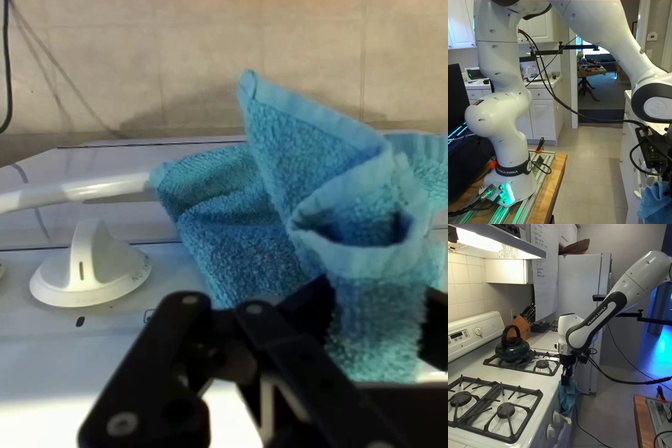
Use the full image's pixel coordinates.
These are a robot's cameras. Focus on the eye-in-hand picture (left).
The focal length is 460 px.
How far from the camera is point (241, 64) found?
1048 millimetres

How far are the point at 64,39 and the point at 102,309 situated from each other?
3.234 feet

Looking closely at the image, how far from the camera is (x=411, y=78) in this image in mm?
1027

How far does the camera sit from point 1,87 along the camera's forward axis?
3.568 feet

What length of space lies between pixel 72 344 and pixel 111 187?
13.5 centimetres

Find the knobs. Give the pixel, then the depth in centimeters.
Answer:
[86,267], 22.2 centimeters

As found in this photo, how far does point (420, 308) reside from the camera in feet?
0.432

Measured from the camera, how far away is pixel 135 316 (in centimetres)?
22.1

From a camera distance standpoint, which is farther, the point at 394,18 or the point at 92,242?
the point at 394,18

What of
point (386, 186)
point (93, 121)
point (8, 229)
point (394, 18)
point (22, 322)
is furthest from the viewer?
point (93, 121)

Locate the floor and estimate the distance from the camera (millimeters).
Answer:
(254, 50), 1038 millimeters

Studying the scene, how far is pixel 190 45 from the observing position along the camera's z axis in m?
1.045

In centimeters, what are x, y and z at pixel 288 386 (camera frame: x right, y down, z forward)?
(1.2, 3.0, 8.5)

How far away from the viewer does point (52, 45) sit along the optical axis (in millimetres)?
1059

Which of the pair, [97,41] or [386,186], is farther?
[97,41]

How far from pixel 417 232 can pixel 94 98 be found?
106.0 cm

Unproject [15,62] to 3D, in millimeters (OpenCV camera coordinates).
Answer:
(-460, -359, 1072)

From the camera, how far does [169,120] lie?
3.596 feet

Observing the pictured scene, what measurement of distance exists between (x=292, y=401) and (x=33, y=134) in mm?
1153
